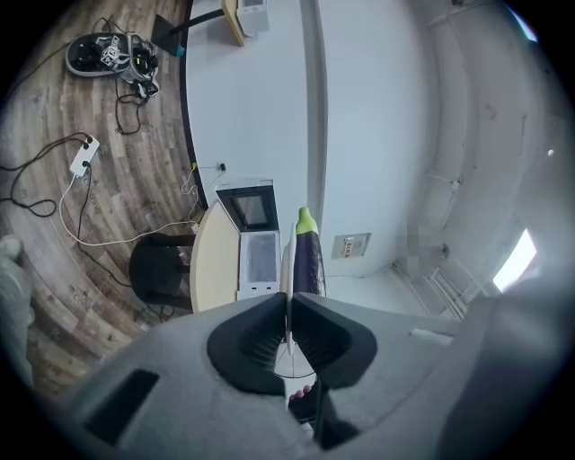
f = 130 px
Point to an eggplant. (310, 261)
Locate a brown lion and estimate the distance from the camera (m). I can't tell, because I don't see any brown lion.
